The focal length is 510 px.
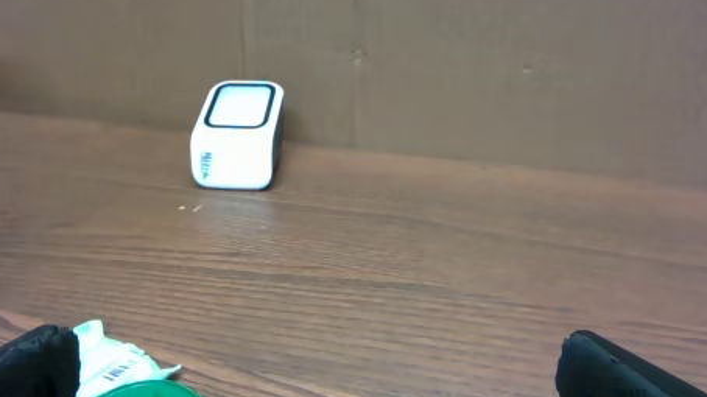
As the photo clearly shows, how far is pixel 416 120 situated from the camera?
2.044 feet

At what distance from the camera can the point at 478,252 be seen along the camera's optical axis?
0.45m

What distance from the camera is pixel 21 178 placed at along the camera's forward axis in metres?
0.56

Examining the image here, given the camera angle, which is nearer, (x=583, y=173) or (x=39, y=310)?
(x=39, y=310)

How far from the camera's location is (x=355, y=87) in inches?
24.51

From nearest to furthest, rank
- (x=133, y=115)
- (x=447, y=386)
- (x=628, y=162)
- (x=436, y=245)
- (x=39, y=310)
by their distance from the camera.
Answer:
(x=447, y=386), (x=39, y=310), (x=436, y=245), (x=628, y=162), (x=133, y=115)

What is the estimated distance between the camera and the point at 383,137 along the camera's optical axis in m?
0.64

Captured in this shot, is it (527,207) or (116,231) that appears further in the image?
(527,207)

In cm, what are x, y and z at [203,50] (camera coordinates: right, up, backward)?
(-20.0, 19.7, -65.1)

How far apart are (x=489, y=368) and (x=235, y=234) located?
0.821 feet

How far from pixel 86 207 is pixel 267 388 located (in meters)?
0.31

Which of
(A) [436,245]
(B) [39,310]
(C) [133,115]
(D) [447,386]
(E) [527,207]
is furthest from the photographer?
(C) [133,115]

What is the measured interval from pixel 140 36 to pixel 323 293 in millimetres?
481

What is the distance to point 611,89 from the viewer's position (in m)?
0.55

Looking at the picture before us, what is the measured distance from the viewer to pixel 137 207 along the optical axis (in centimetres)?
50.9

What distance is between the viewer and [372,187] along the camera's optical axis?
0.56m

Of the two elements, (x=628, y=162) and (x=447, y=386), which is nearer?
(x=447, y=386)

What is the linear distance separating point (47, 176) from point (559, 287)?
21.70 inches

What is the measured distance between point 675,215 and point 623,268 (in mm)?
132

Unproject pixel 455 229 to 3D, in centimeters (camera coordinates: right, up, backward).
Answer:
(9.5, -2.9, -48.7)

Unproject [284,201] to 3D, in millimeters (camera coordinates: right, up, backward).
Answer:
(-73, -3, -529)

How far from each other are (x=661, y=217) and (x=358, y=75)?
13.95 inches

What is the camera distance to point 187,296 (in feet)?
1.28
